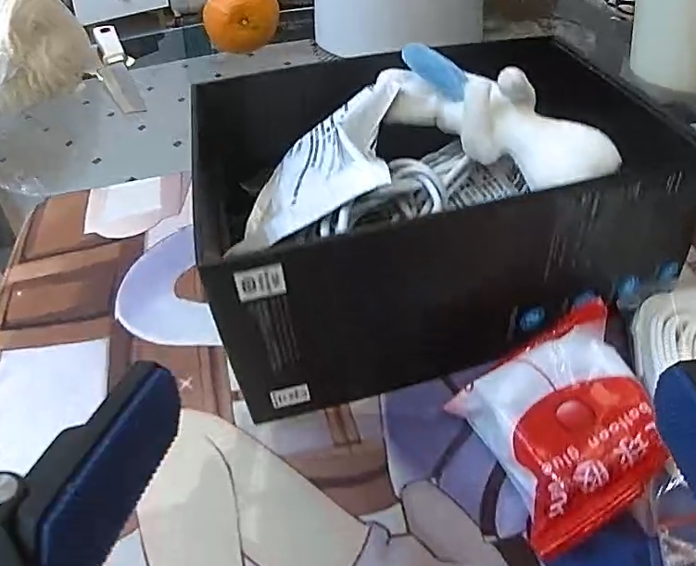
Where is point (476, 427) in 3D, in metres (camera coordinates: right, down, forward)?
(0.040, 0.047, 0.177)

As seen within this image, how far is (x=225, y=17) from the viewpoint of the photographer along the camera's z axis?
40.1 cm

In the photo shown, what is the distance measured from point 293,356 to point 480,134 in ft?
0.366

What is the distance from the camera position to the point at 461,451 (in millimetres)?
178

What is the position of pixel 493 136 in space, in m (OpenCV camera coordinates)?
(0.056, -0.056, 0.211)

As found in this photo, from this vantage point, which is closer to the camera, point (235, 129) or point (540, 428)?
point (540, 428)

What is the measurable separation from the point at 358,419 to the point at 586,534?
0.083 m

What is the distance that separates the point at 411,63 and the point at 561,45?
8.0cm

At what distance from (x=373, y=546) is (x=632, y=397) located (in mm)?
88

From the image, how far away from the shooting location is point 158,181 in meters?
0.304

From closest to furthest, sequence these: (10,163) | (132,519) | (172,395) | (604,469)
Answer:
(172,395)
(604,469)
(132,519)
(10,163)

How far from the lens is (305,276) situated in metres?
0.150

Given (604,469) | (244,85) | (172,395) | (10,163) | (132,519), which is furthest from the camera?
(10,163)

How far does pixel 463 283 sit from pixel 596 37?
1.308 feet

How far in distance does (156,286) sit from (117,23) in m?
1.887

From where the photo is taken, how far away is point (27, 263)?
0.259 metres

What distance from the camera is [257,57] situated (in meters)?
0.438

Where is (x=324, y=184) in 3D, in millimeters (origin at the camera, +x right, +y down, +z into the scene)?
(-8, -32, 183)

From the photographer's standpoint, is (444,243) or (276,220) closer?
(444,243)

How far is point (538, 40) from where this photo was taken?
9.59 inches

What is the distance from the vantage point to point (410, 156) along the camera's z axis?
0.870 feet

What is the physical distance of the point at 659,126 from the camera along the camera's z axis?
7.39 inches
